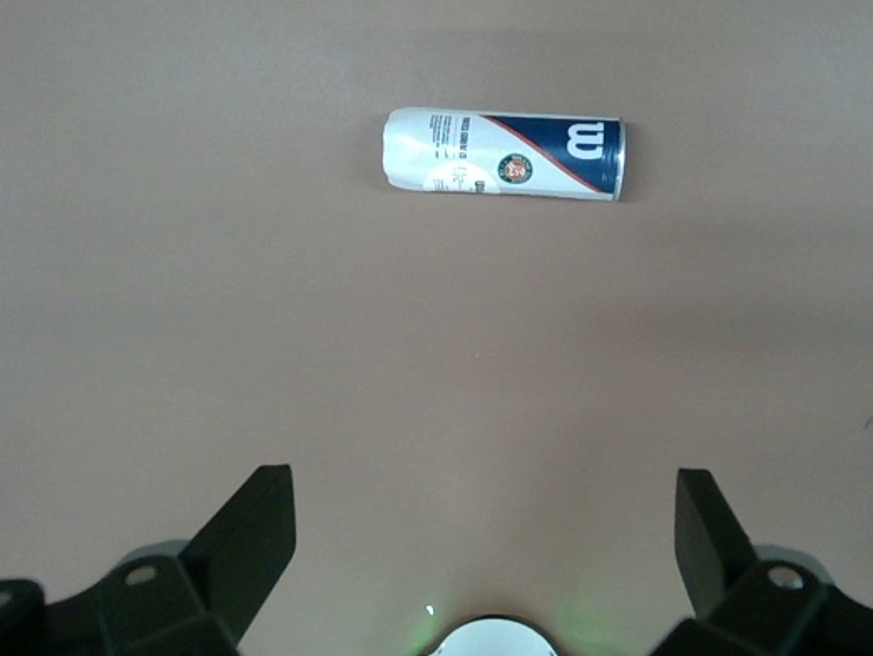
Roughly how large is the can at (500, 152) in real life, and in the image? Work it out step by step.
Real size ≈ 21.2 cm
Edges: (381, 147), (623, 159)
Size in pixels = √((623 − 381)² + (159 − 147)²) = 242 px
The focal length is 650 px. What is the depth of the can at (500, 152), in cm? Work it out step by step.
Depth = focal length × real size ÷ size in pixels = 650 × 21.2 ÷ 242 = 56.9 cm
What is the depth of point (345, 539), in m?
0.712
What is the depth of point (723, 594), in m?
0.115
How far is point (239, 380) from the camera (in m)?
0.678
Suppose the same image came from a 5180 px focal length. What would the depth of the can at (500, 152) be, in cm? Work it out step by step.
Depth = focal length × real size ÷ size in pixels = 5180 × 21.2 ÷ 242 = 453.8 cm
